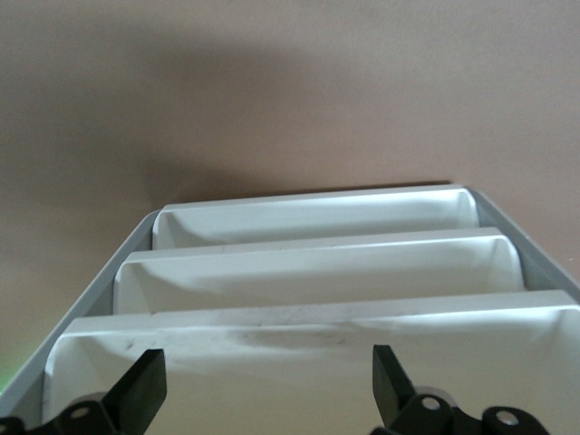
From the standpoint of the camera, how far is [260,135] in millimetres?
278

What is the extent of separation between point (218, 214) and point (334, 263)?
0.115m

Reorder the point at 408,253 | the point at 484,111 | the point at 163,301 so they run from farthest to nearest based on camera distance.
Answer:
the point at 484,111 → the point at 163,301 → the point at 408,253

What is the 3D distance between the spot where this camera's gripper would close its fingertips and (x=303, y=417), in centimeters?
5.8

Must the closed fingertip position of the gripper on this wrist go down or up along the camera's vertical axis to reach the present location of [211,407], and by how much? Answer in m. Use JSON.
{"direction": "down", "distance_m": 0.040}

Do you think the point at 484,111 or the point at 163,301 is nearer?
the point at 163,301

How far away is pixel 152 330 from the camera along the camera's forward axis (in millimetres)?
171

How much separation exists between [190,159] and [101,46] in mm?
99

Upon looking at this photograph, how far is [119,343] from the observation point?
0.175 m

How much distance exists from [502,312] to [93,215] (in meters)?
0.321

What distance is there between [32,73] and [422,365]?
0.323 meters

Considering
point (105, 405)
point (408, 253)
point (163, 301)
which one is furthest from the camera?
point (163, 301)

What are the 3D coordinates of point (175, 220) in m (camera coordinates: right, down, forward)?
(-0.099, -0.001, 0.297)

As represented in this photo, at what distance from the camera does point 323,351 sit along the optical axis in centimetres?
17.1

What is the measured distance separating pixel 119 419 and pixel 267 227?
19.4 centimetres

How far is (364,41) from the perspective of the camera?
9.55 inches

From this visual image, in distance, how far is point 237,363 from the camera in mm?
176

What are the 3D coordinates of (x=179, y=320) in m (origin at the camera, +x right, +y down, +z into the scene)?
(-0.056, 0.049, 0.174)

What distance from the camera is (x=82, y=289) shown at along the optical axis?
1.183 ft

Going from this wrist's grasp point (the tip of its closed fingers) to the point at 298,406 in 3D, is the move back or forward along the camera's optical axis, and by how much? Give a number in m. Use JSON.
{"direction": "forward", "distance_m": 0.026}

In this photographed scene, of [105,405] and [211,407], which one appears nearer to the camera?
[105,405]

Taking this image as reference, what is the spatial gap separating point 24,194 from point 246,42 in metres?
0.235

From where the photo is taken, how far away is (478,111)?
0.872 feet

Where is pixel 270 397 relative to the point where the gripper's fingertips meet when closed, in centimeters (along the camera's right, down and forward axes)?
(-0.2, 3.2, 2.3)

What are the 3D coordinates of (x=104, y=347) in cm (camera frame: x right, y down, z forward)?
(-9.5, 6.4, 17.7)

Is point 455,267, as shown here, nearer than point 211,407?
No

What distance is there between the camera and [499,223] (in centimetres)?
23.5
